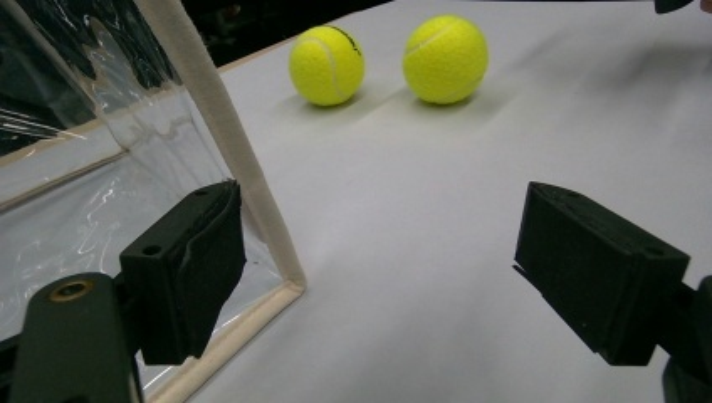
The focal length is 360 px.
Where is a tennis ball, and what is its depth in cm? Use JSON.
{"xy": [445, 57], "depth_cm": 26.5}
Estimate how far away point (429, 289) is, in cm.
16.3
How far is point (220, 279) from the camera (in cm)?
8.5
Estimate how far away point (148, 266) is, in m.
0.066
